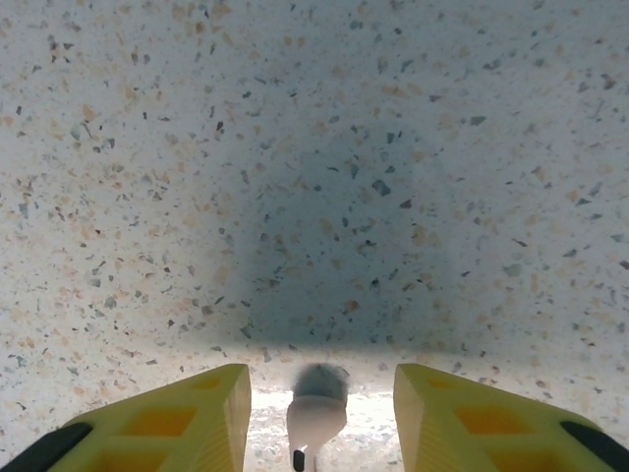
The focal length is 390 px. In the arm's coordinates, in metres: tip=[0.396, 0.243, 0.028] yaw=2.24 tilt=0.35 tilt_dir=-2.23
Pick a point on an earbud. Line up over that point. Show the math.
Earbud: at (316, 418)
Where the gripper would land: (325, 357)
Gap right in the image ≈ -0.002 m
Gap up in the image ≈ -0.015 m
Image right, in the arm's axes = (cos(yaw), sin(yaw)) = (cos(2.24), sin(2.24)) = (-0.620, 0.784)
Image up, in the arm's axes = (-sin(yaw), cos(yaw)) = (-0.784, -0.620)
Move = gap right * image right + gap up * image up = -0.002 * (-0.620, 0.784) + (-0.015) * (-0.784, -0.620) = (0.013, 0.008) m
Target = tip + move = (0.396, 0.243) + (0.013, 0.008) = (0.409, 0.251) m
Distance to move = sqrt(0.013^2 + 0.008^2) = 0.015 m
Already lined up (within 0.02 m)? 0.015 < 0.02, so yes
